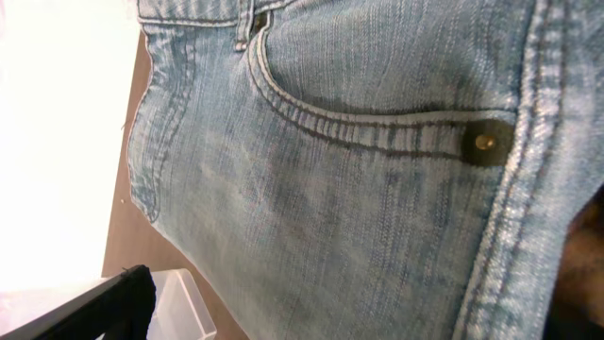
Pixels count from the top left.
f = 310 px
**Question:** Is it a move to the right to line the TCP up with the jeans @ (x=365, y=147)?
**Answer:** yes

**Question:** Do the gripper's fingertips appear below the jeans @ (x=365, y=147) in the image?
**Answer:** yes

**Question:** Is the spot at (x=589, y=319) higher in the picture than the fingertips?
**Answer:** no

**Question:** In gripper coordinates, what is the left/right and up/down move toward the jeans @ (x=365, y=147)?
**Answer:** right by 2.0 cm, then up by 3.9 cm

